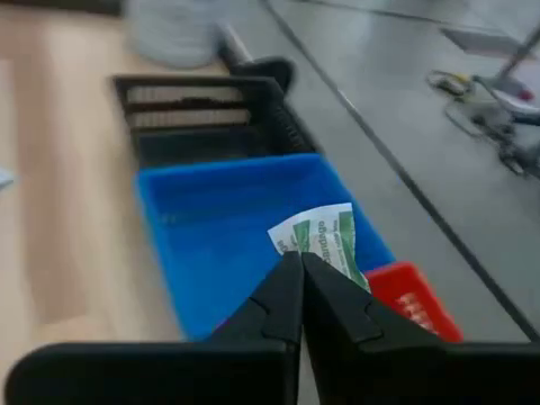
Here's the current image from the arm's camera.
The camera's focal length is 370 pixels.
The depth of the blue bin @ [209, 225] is 0.295 m.
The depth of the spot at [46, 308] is 0.221 m.
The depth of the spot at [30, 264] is 0.234 m.
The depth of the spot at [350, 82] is 2.556 m.
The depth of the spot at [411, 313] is 0.253 m.
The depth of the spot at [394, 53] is 3.151 m.
